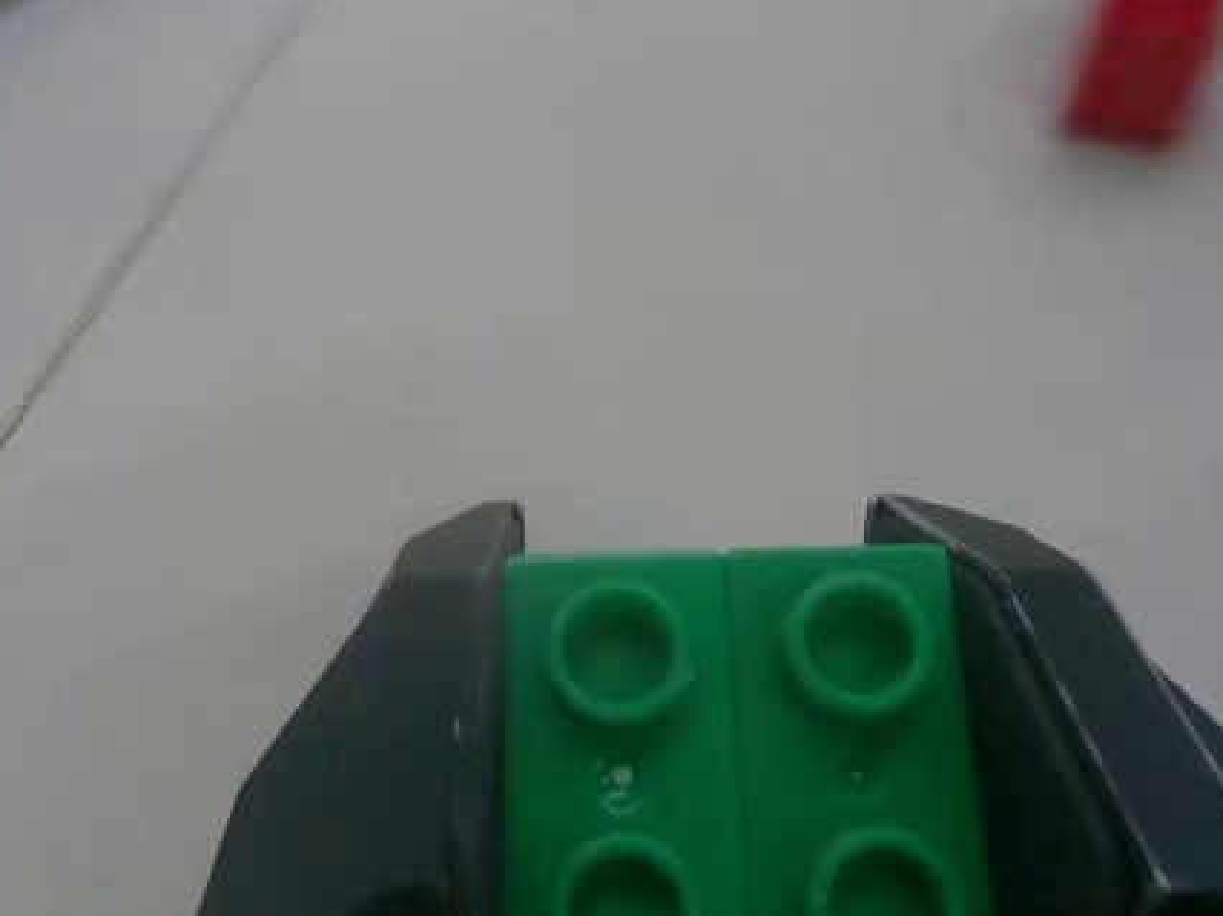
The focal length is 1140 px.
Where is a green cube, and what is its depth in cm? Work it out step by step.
Location: (750, 831)
Edge pixels: (740, 804), (975, 788)
Apparent size = sqrt((975 - 740)^2 + (804 - 788)^2) = 236 px
Physical size ≈ 1.5 cm
Distance from the camera = focal length * physical size / apparent size = 1140 * 1.5 / 236 = 7.2 cm
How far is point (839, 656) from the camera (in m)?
0.077
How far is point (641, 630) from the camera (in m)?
0.077
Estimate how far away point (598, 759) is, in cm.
7.4
